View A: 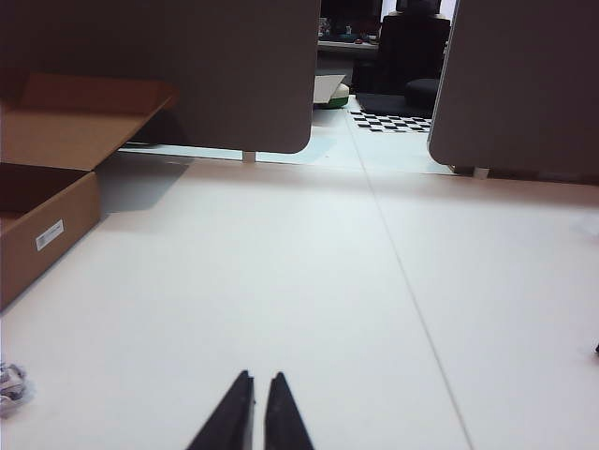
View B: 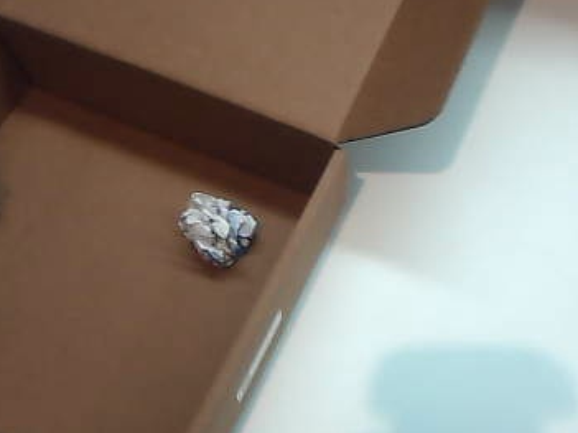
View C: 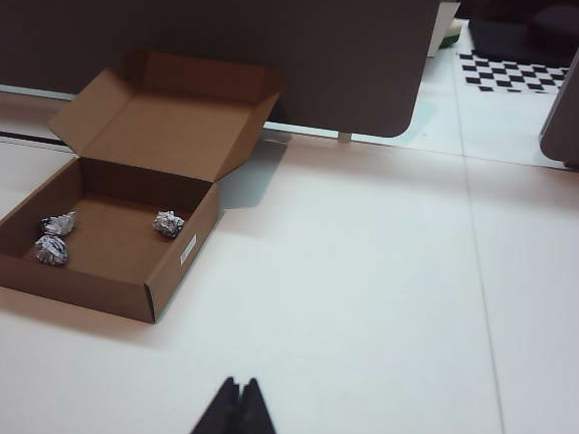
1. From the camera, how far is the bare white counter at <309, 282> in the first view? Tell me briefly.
Roughly 42.2 cm from the viewpoint.
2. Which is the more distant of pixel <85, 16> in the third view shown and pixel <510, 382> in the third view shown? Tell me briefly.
Pixel <85, 16> in the third view shown.
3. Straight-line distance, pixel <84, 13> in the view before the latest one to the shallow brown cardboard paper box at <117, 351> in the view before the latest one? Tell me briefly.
roughly 17.0 cm
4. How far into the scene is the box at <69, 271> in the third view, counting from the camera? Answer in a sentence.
The box at <69, 271> in the third view sits about 46.6 cm away.
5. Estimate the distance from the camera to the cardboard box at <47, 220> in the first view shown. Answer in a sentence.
That's 39.6 cm.
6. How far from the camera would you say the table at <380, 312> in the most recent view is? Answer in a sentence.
It's about 51.7 cm away.
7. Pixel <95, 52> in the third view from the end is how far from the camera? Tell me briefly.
63.8 cm from the camera.
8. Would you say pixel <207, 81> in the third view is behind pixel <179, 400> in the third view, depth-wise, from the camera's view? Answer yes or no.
yes
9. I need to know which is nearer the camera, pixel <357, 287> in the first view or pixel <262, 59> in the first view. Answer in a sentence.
I'd say pixel <357, 287> in the first view.
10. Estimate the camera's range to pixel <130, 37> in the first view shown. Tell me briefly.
About 62.7 cm.
